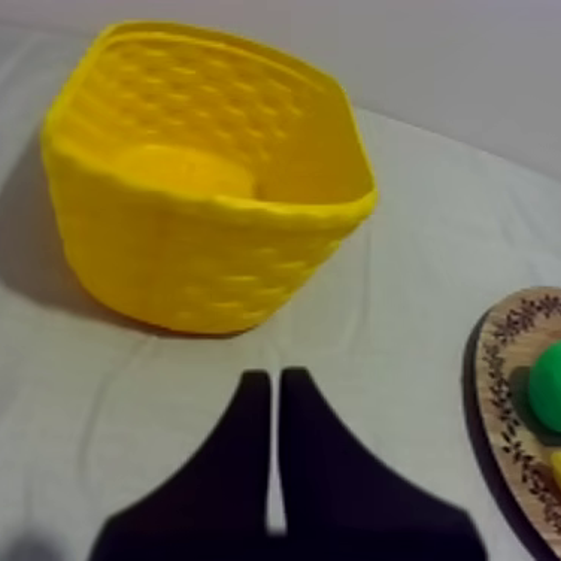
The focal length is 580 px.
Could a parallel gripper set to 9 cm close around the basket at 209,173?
No.
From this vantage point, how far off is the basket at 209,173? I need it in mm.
478 mm.
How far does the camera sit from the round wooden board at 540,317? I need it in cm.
48.4 cm.
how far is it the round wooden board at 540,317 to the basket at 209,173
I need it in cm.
32.2 cm.
